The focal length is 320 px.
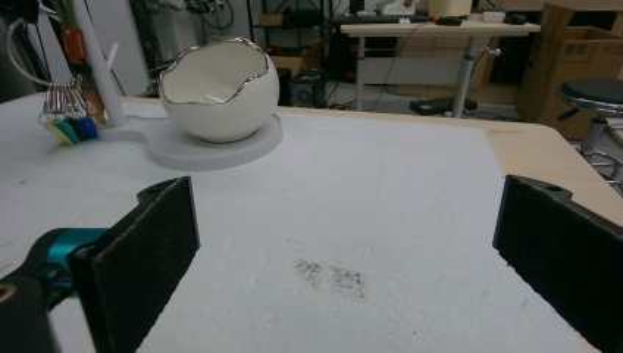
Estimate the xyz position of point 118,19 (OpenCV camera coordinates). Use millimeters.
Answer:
(-1313, -1061, 2155)

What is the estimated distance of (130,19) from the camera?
2.24 meters

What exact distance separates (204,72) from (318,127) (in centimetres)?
16.2

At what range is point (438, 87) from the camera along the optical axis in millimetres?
2292

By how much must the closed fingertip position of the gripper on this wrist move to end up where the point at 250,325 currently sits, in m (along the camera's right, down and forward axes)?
(-0.046, 0.084, 0.079)

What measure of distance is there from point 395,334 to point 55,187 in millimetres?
355

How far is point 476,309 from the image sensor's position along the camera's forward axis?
0.648 feet

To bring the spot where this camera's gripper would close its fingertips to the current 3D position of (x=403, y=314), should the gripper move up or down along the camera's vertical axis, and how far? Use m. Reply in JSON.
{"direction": "down", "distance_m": 0.079}

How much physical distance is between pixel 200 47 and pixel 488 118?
216.0 cm

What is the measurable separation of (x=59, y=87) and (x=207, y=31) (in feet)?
10.38

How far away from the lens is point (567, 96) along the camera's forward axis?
116.4cm

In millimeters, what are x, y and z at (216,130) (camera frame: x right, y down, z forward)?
(-103, -50, 347)

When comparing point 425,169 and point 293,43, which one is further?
point 293,43

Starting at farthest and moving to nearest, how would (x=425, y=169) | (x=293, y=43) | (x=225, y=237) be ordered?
(x=293, y=43) > (x=425, y=169) > (x=225, y=237)

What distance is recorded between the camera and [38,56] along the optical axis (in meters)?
1.20

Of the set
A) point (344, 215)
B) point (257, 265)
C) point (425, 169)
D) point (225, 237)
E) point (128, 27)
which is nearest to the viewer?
point (257, 265)

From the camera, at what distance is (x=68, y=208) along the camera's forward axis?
0.30 m

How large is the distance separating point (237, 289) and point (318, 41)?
9.202ft

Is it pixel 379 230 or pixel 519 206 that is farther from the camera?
pixel 379 230

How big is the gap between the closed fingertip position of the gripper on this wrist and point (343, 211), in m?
0.17

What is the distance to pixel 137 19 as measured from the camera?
256.6 centimetres

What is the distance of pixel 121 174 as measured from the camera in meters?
0.35

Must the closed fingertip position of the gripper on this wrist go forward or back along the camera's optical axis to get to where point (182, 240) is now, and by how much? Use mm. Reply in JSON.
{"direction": "back", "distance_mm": 28}

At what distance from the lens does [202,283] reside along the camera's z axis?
219mm

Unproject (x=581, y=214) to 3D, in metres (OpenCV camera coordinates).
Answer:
(0.057, 0.008, 0.068)

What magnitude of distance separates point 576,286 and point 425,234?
191 millimetres

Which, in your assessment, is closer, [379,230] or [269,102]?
[379,230]
